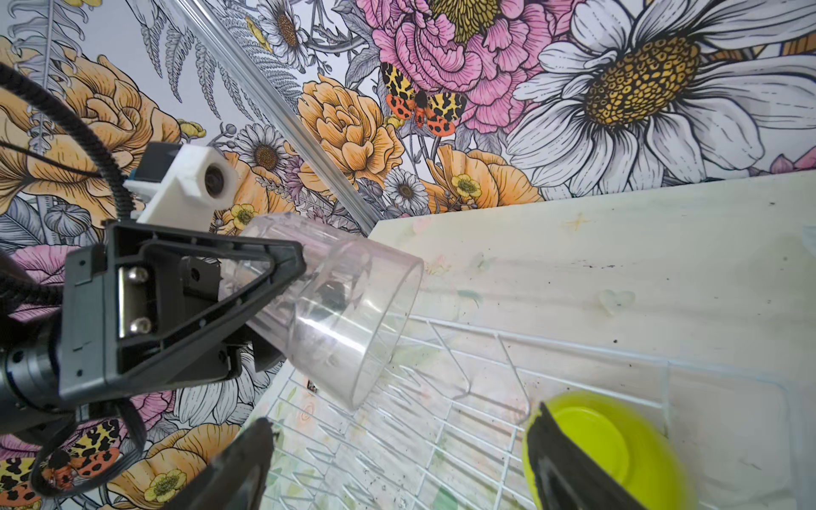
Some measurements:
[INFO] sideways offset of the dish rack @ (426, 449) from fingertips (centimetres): right 3.5
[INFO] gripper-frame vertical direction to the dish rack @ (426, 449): down
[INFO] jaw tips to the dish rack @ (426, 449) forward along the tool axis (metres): 0.158
